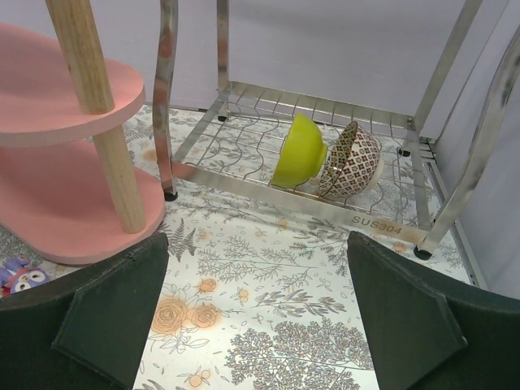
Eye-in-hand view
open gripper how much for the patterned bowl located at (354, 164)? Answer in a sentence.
It's about 0.077 m across.
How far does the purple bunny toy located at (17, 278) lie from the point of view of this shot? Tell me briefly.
0.343 m or so.
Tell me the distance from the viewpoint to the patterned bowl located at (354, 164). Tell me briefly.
Looks like 0.409 m.
